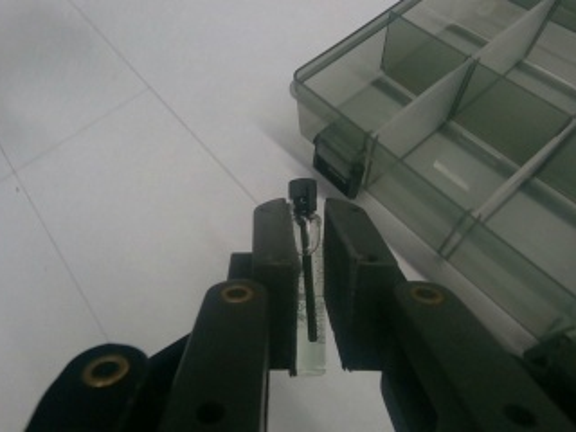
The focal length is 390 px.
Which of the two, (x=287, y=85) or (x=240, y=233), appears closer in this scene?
(x=240, y=233)

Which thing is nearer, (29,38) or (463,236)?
(463,236)

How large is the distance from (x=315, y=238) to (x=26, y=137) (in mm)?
217

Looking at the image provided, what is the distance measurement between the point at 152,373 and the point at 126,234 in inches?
5.78

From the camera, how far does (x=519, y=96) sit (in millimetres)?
168

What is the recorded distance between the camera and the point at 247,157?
209 millimetres

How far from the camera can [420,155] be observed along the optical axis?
200mm

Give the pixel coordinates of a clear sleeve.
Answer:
(306, 270)

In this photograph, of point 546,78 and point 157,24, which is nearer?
point 546,78

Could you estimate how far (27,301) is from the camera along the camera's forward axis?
17.9 centimetres

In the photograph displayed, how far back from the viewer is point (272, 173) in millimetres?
203

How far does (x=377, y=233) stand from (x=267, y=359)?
0.130ft

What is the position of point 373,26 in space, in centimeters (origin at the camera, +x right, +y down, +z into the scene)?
(4.1, -9.3, 19.2)

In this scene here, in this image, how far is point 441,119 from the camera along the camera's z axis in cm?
19.9

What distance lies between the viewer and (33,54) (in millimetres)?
260

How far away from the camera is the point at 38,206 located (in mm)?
203

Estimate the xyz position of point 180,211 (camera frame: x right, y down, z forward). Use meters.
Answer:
(-0.055, -0.002, 0.196)

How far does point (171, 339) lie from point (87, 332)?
40 mm
